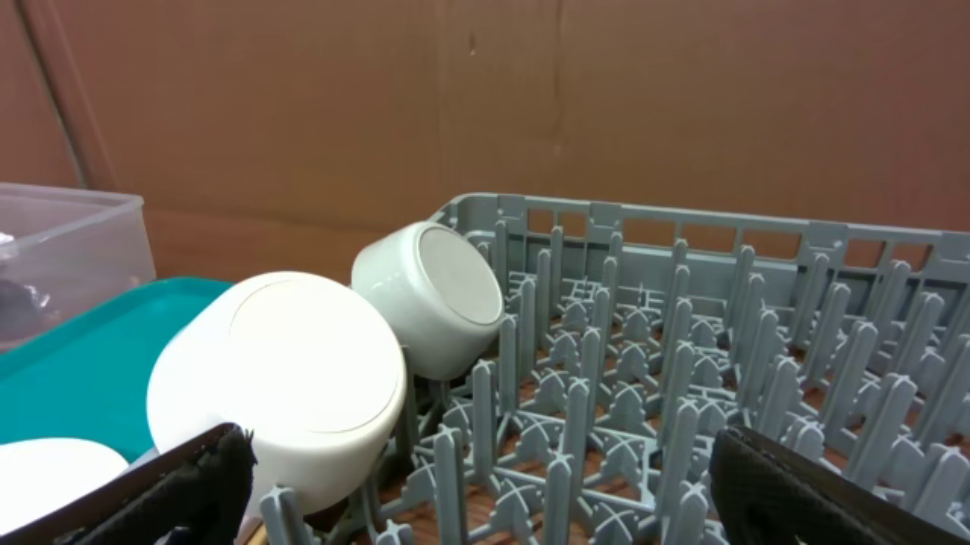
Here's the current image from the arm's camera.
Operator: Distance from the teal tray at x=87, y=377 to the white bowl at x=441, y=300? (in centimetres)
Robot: About 33.0 centimeters
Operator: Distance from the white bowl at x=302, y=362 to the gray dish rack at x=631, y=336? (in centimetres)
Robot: About 29.4 centimeters
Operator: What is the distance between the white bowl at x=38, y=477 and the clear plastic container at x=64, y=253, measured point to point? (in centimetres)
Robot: About 25.2 centimeters
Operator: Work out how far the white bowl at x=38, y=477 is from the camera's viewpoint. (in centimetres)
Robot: About 30.0 centimeters
